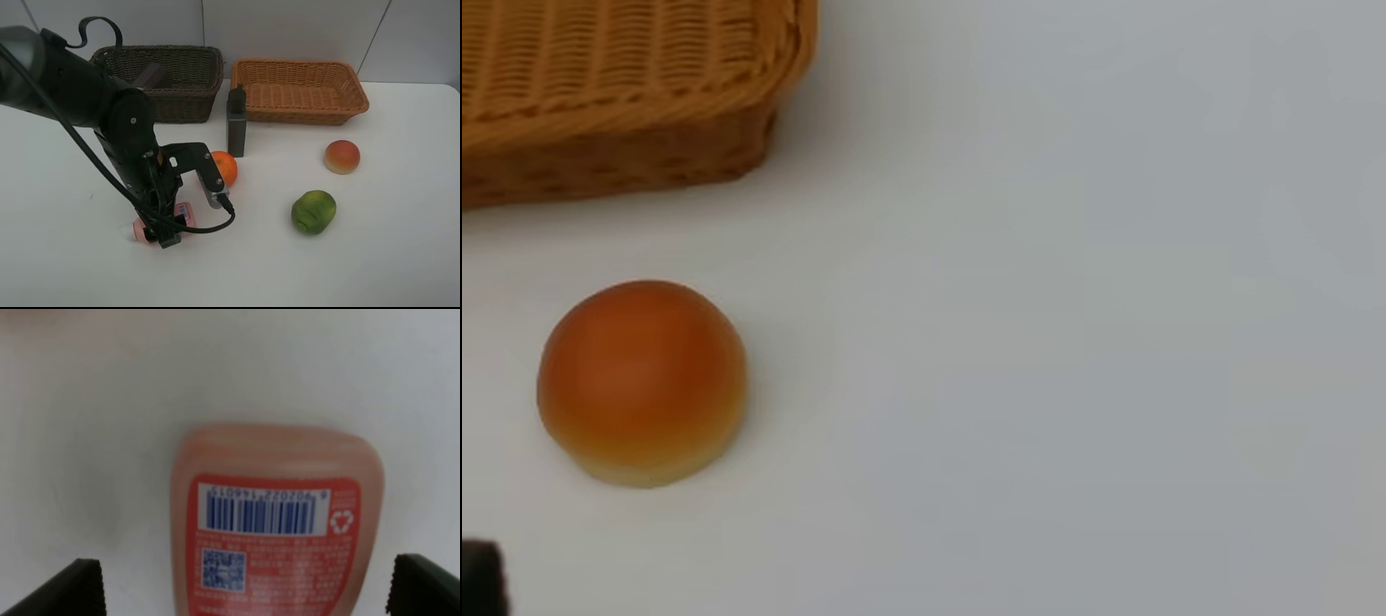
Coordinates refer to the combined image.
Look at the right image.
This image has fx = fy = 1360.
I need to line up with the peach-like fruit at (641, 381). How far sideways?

0.095 meters to the left

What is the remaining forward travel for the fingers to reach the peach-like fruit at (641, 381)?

0.276 meters

